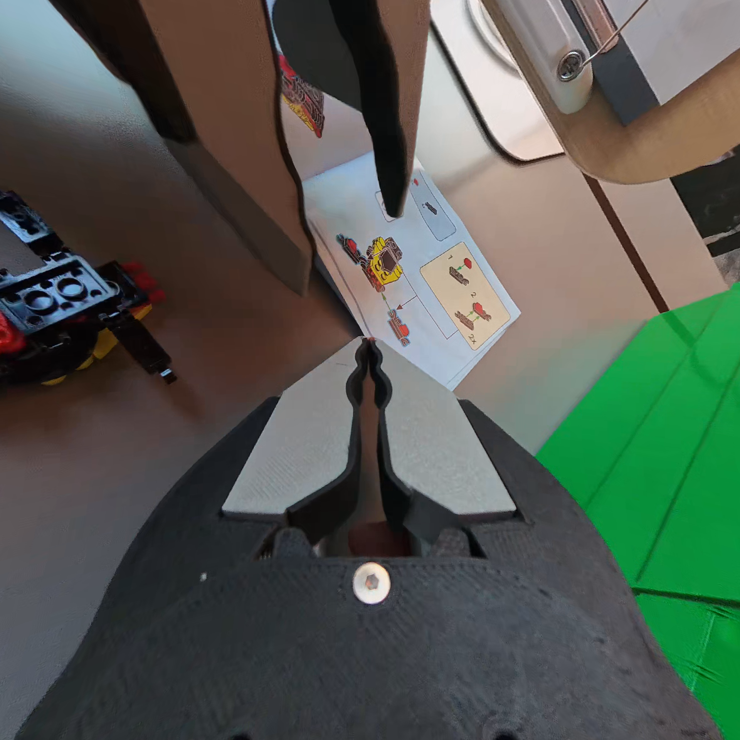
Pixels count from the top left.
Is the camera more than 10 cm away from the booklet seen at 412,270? yes
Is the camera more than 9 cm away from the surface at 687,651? yes
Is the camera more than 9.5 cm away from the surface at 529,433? yes
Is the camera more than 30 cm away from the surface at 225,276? no
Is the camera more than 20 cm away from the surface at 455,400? no
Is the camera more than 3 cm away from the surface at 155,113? yes
